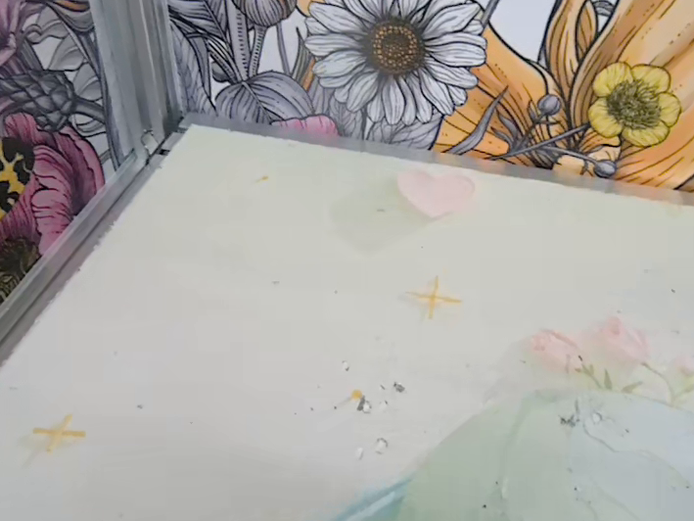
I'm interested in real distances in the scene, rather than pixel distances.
pixel <582, 234> → pixel <239, 274> length: 21.1 cm
deeper object, pixel <640, 471> vs pixel <327, 352>: pixel <327, 352>
measured depth of pixel <582, 234>: 40.5 cm
closest between pixel <315, 369> and pixel <573, 209>: pixel <315, 369>
nearer the camera, pixel <154, 416> or pixel <239, 274>: pixel <154, 416>
